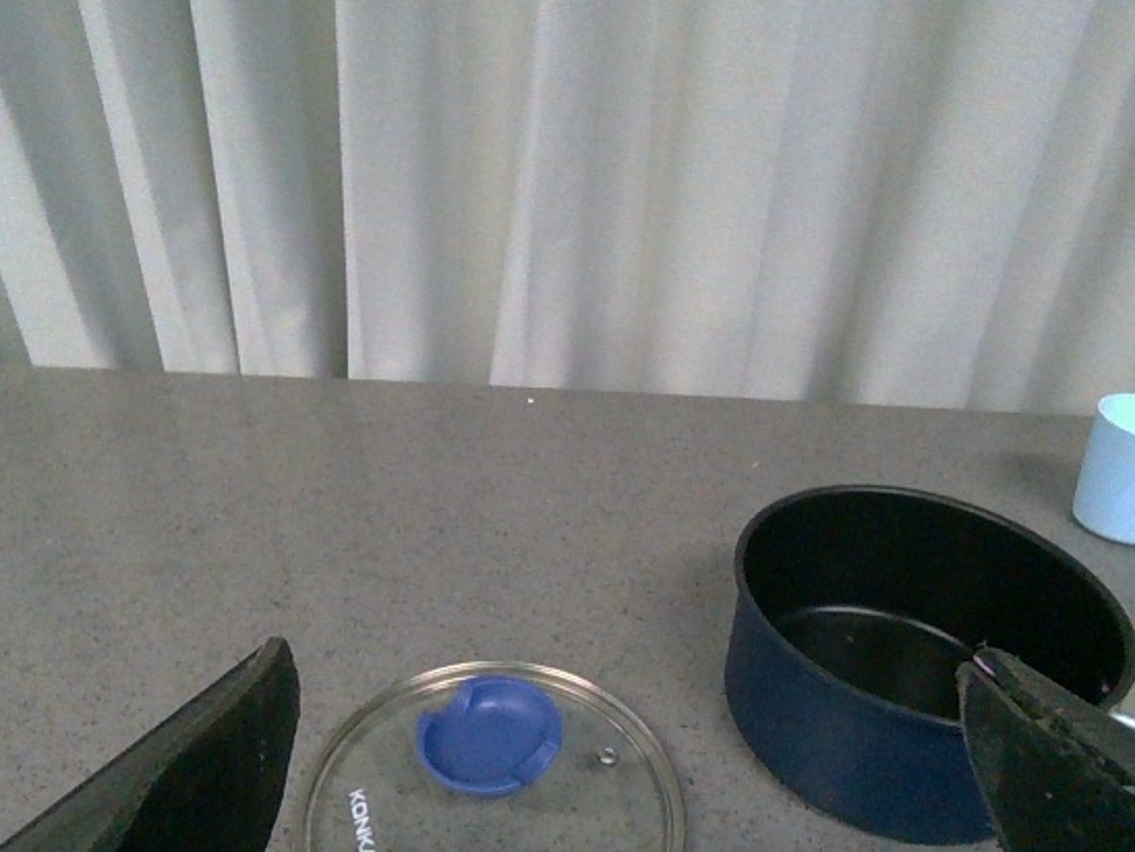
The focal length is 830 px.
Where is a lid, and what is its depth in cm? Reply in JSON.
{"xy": [471, 850], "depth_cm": 34.1}
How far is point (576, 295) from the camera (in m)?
0.711
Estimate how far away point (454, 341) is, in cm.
74.9
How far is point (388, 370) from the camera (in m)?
0.749
